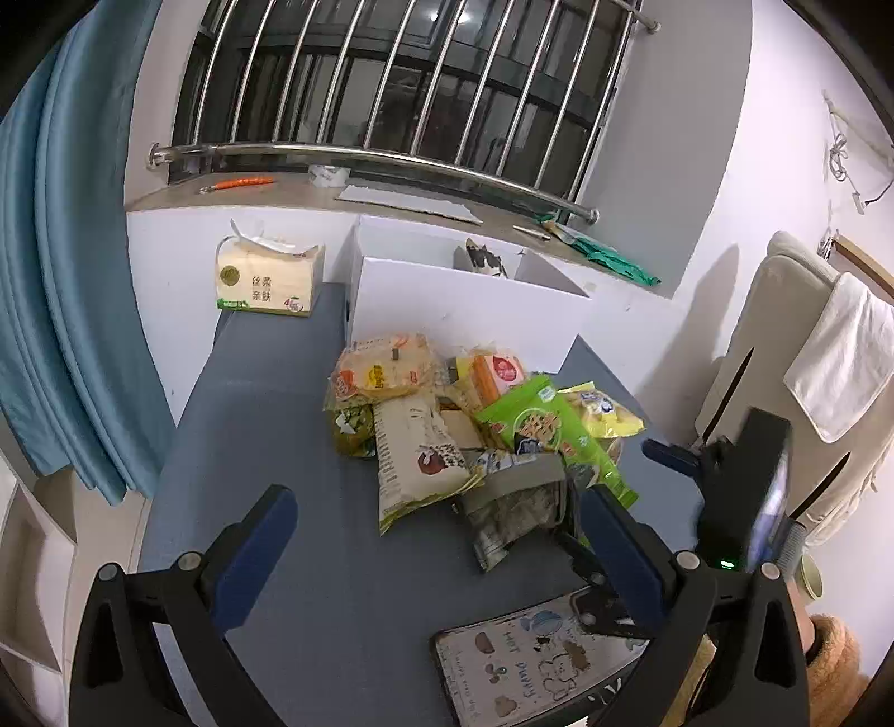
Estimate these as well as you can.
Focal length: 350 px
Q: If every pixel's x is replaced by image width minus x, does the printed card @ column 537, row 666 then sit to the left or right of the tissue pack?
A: Left
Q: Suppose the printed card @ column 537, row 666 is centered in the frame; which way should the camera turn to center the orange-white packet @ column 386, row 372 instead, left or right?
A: Left
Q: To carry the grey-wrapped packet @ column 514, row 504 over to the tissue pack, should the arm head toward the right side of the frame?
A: No
